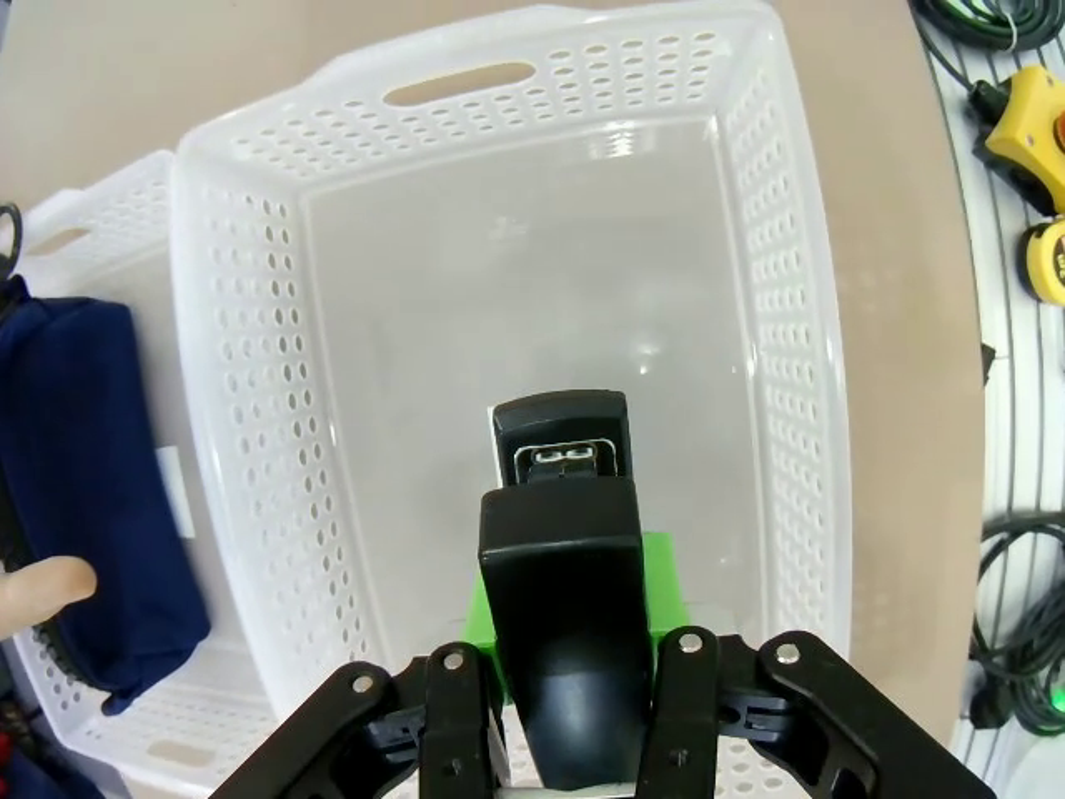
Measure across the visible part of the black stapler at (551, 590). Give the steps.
True span: about 2.6 cm
Edge pixels: (487, 597), (645, 582)
Span in pixels = sqrt((645 - 487)^2 + (597 - 582)^2) = 159 px
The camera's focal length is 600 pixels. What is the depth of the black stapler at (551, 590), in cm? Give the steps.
Depth = focal length * true span / span in pixels = 600 * 2.6 / 159 = 9.8 cm
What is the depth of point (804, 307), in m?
0.17
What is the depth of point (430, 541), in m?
0.27
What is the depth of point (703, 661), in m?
0.10
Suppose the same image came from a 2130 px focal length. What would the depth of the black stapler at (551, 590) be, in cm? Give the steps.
Depth = focal length * true span / span in pixels = 2130 * 2.6 / 159 = 34.8 cm
